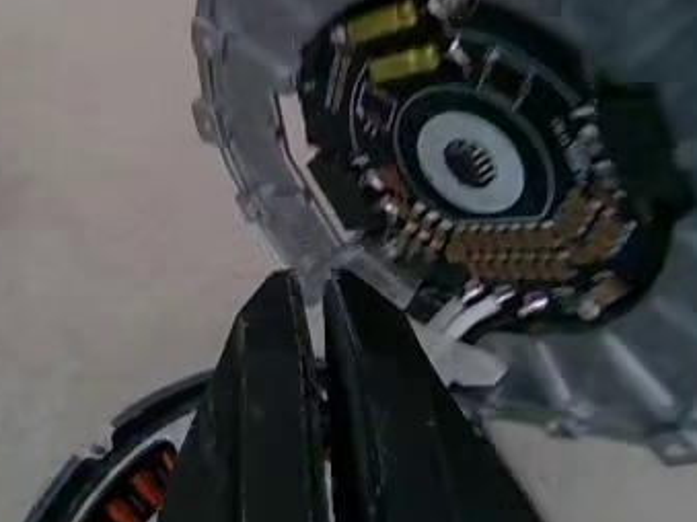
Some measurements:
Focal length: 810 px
The lid near 541,212 sits 108 millimetres from the camera.
The surface at 391,391 sits 79 millimetres from the camera.
The surface at 621,385 sits 111 millimetres from the camera.
The surface at 564,27 sits 88 millimetres from the camera.
The surface at 19,245 sits 206 millimetres from the camera.
The surface at 112,432 sits 140 millimetres from the camera.
